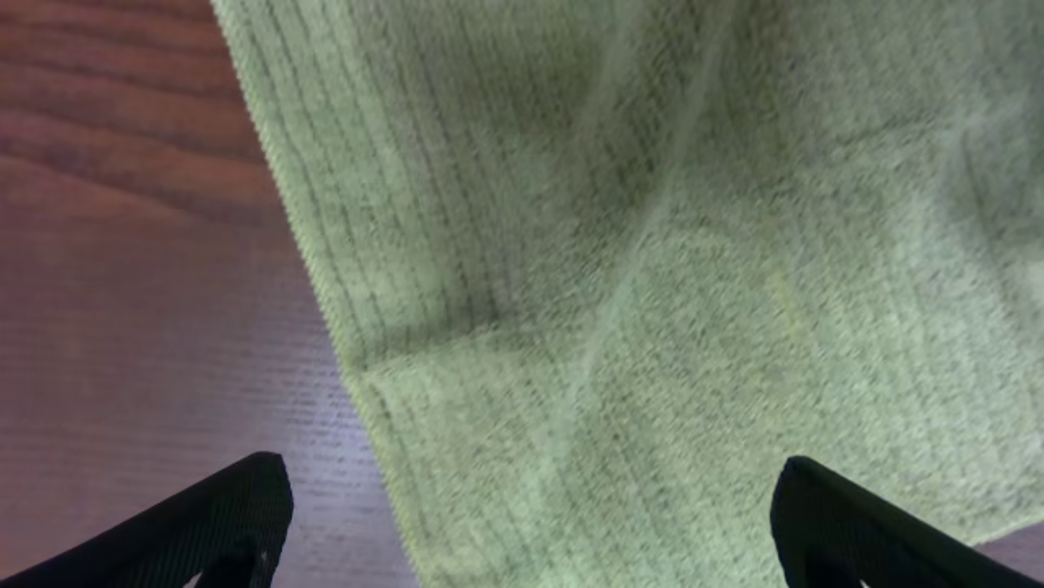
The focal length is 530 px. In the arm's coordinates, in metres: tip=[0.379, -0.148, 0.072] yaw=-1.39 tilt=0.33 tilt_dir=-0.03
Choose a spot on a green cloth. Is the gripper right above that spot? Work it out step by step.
Green cloth: at (664, 213)
Going straight down, the gripper lands at: (505, 364)
Gap right in the picture ~ 0.050 m
Gap up in the picture ~ 0.050 m
Picture right, in the arm's axes = (cos(yaw), sin(yaw)) = (cos(-1.39), sin(-1.39)) = (0.180, -0.984)
Picture up, in the arm's axes = (-sin(yaw), cos(yaw)) = (0.984, 0.180)
Move = gap right * picture right + gap up * picture up = 0.050 * (0.180, -0.984) + 0.050 * (0.984, 0.180) = (0.058, -0.040) m
Target = tip + move = (0.379, -0.148) + (0.058, -0.040) = (0.437, -0.188) m
Length of the move = sqrt(0.058**2 + (-0.040)**2) = 0.070 m
Lined up (within 0.02 m)? 0.070 >= 0.02, so no
